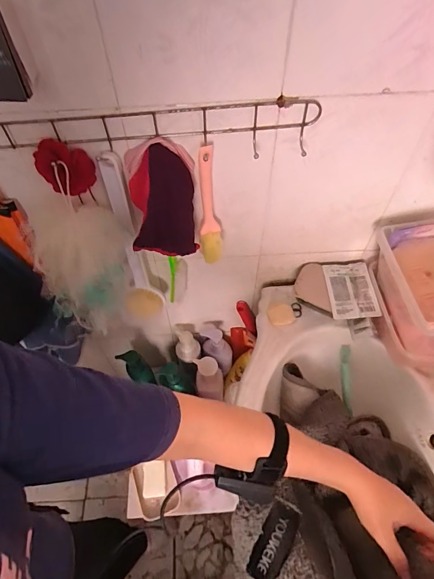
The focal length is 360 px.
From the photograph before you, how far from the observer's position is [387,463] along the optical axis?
58.8 centimetres

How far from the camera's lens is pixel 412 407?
0.627 meters

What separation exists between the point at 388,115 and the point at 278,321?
1.185ft

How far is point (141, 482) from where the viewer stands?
0.849 m

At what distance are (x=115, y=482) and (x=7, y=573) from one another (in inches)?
45.05

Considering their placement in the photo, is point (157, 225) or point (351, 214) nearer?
point (157, 225)

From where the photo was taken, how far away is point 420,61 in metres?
0.404

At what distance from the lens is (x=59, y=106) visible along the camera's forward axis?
41.1 centimetres

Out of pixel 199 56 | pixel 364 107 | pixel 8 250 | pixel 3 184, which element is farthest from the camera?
pixel 8 250

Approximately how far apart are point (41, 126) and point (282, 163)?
1.037 ft

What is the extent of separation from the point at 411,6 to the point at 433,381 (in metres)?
0.530

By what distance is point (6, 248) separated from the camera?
1.896 ft

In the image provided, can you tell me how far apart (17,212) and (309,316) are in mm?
525

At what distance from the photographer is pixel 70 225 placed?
48.0 cm

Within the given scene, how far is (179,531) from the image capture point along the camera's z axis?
113.9cm

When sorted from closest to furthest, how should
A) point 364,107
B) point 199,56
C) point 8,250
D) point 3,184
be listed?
point 199,56, point 364,107, point 3,184, point 8,250

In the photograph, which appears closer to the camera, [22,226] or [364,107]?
[364,107]

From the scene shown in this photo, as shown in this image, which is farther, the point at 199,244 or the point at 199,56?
the point at 199,244

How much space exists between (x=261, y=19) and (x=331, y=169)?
221mm

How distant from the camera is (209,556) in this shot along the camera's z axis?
3.646ft

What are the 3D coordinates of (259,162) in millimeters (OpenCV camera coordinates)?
(58, -176, 494)

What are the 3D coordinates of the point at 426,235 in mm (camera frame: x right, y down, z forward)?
(331, -86, 578)

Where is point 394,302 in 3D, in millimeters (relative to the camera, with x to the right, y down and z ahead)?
(296, 22, 609)
